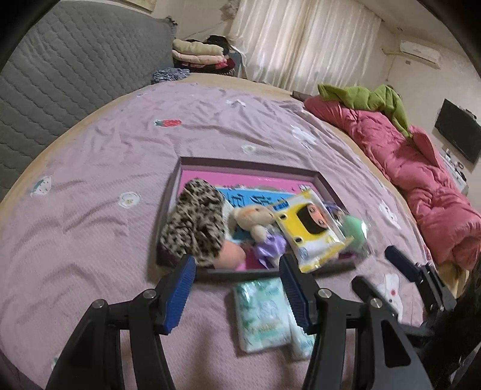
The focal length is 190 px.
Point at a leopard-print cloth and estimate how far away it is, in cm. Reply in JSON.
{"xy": [194, 229], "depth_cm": 18.1}
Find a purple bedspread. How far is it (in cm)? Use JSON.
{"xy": [119, 157], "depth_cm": 31.5}
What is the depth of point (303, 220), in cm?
23.2
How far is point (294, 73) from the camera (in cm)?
205.3
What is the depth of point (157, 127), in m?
0.424
